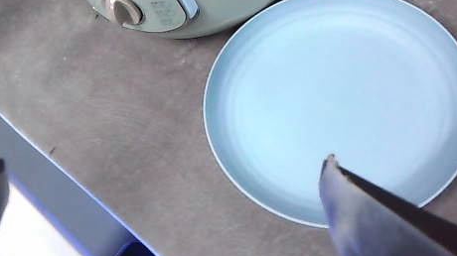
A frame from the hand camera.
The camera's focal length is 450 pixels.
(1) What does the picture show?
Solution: A light blue plate lies on a grey-brown surface, with part of a pale green appliance with a knob above it and a gripper tip in the lower right.
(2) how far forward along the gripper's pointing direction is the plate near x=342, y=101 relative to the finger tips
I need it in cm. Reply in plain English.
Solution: Projected onto the approach axis, the distance from the fingertips to the plate near x=342, y=101 comes to 22.1 cm.
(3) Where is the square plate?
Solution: The plate is round, not square.
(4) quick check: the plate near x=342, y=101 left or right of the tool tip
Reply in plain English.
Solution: From the hand's current position, the plate near x=342, y=101 is to the right.
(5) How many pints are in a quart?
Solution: 2 pints
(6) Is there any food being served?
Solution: No, the dish is empty.
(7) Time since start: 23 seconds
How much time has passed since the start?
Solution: 23 seconds
